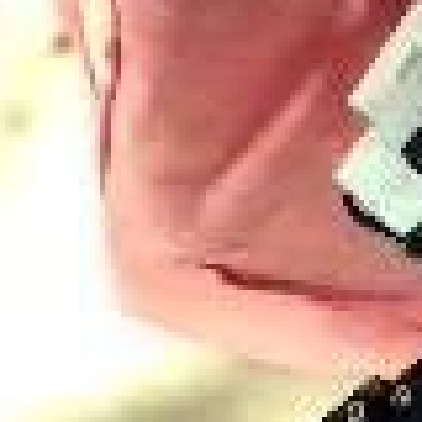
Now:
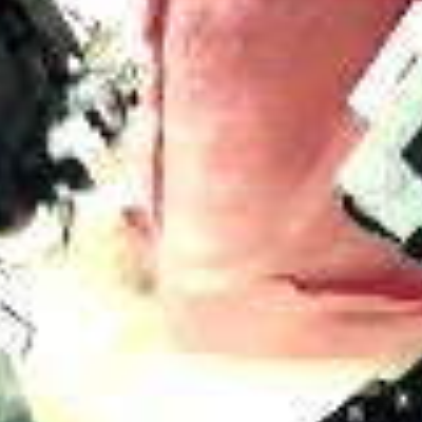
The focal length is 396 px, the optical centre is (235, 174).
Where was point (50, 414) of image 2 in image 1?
out of view
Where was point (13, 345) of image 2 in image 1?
out of view
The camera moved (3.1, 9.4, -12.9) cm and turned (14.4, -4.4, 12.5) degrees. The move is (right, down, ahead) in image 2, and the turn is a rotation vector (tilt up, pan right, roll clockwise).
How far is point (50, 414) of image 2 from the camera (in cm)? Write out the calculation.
Match in image 1: out of view, so can't triangulate
Estimated depth ≈ 34.3 cm
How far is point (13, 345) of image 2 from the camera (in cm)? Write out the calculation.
Match in image 1: out of view, so can't triangulate
Estimated depth ≈ 38.9 cm
